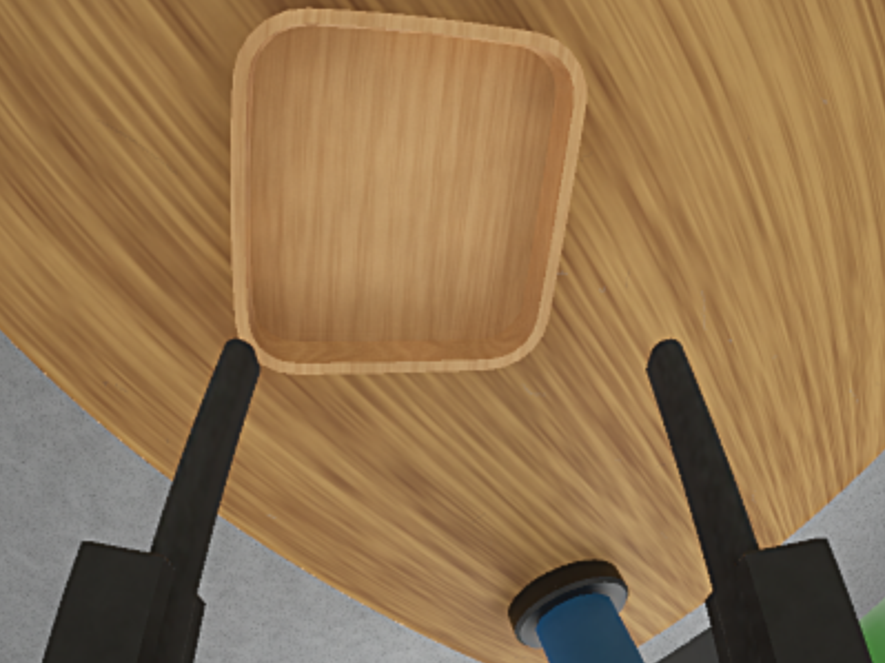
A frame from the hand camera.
1. How far do I need to slide sideways to line up with the tray at x=398, y=189? In inches, please. Use a full sentence.
Laterally, the tray at x=398, y=189 lies away from the gripper tips by 0.9 inches left.
2. Point x=300, y=47: nearer than 7 inches to the end effector's fingertips?
Yep.
3. Is point x=167, y=384 on the left or right of the gripper as seen in the photo? Tell me briefly.
Measured against the claw, point x=167, y=384 lies left.
4. What is the forward (approach-axis) distance from the jaw tips to the tray at x=398, y=189? In inches, please. Use a full sentence.
Along where the gripper points, the separation between its tips and the tray at x=398, y=189 is 4.1 inches.
5. How much reach is still needed along the approach axis to get level with point x=167, y=384? In inches, please. Use a full sentence.
Ignoring sideways offset, point x=167, y=384 is ahead of the fingertips along the approach axis by 2.5 inches.
